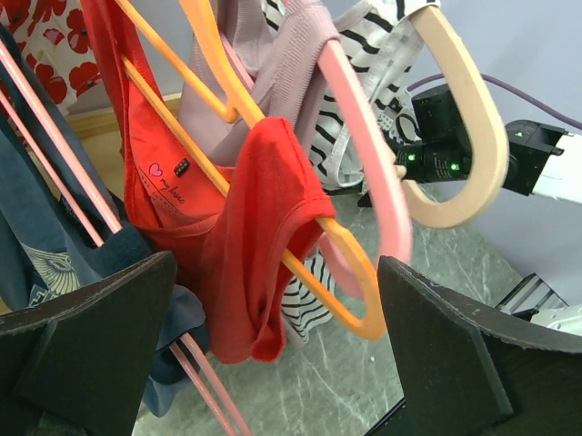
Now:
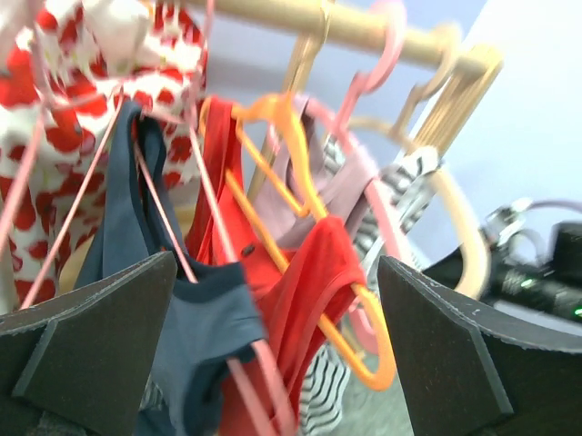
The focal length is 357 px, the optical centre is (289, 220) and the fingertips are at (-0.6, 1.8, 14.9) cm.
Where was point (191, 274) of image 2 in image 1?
[95, 233]
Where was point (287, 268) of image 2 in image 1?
[227, 195]
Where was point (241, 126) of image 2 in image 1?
out of view
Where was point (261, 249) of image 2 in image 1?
[195, 165]
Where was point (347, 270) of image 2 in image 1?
[307, 200]
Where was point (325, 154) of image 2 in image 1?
[264, 4]
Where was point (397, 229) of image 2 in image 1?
[370, 114]
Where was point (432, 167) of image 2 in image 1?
[420, 4]
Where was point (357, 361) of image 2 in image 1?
[335, 305]
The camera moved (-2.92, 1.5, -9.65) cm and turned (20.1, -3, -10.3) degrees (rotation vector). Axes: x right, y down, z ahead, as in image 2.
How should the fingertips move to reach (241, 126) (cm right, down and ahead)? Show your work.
Same point in image 1: out of view, so can't triangulate
Depth by eye ≈ 38.4 cm
Right of the camera = (x - centre x) × depth / focal length = (241 - 289) × 38.4 / 357 = -5.2 cm
Down from the camera = (y - centre y) × depth / focal length = (126 - 220) × 38.4 / 357 = -10.1 cm
From the fingertips = (right, down, depth) - fingertips = (-5.2, -10.1, 38.4) - (-0.6, 1.8, 14.9) = (-4.6, -11.9, 23.5) cm
Between the fingers? no
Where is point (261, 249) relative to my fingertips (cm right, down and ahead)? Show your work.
Same point in image 1: (195, 165)
Lens distortion: small
With the camera's turn undone = (195, 165) rotated by (-20.1, 3, 10.3) degrees = (215, 277)
Parallax in x = 215 - 261 = -46 px
Pixels from centre = 215 - 289 = -74 px
Depth = (focal length × move right - pixels from centre × move ahead) / parallax = (357 × (-2.92) - (-74) × (-9.65)) / (-46) = (-1042.44 - 714.1) / (-46) = -1756.54 / (-46) = 38.2 cm
Right of the camera = (x - centre x) × depth / focal length = (261 - 289) × 38.2 / 357 = -3.0 cm
Down from the camera = (y - centre y) × depth / focal length = (249 - 220) × 38.2 / 357 = 3.1 cm
From the fingertips = (right, down, depth) - fingertips = (-3.0, 3.1, 38.2) - (-0.6, 1.8, 14.9) = (-2.4, 1.3, 23.3) cm
Between the fingers? no
